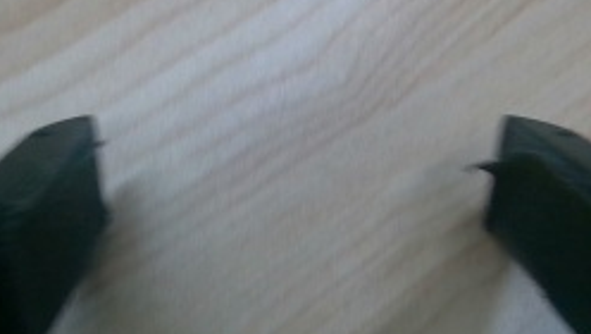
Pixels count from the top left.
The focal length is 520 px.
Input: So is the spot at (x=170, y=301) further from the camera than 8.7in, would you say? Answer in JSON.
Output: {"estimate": false}
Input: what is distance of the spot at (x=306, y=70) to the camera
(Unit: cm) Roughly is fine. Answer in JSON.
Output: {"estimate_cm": 12}
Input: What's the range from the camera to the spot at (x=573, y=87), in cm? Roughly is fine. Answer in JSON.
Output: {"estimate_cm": 12}
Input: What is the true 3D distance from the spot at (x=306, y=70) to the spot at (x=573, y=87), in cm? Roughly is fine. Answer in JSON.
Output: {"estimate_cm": 6}
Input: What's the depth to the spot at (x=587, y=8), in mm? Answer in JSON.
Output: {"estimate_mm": 134}
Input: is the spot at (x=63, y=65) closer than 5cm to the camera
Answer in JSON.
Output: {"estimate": false}
